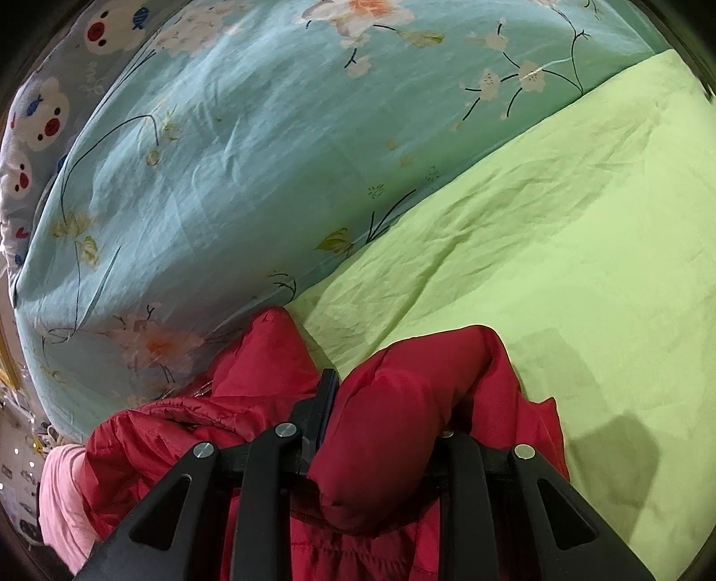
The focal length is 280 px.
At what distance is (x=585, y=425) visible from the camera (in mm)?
79

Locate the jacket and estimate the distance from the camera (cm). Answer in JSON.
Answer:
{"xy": [394, 425], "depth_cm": 7.4}

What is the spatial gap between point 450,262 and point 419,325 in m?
0.038

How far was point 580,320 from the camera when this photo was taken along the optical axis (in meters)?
0.096

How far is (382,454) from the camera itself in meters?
0.069

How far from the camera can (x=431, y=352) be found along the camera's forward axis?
9.8cm

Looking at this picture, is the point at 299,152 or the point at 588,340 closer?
the point at 588,340

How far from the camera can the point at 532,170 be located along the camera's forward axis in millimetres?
121

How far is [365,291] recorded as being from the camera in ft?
0.541

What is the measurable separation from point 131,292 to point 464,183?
226mm

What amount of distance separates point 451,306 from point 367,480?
99 millimetres

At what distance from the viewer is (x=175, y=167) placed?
118mm

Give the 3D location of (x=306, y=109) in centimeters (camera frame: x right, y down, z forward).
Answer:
(-2.9, -10.1, 11.4)

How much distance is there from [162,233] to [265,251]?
68mm

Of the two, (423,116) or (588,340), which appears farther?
(423,116)

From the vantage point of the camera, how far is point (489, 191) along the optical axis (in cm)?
13.2

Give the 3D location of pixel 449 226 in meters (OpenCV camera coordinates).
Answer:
(0.048, -0.044, 0.143)

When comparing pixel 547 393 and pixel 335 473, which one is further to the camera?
pixel 547 393
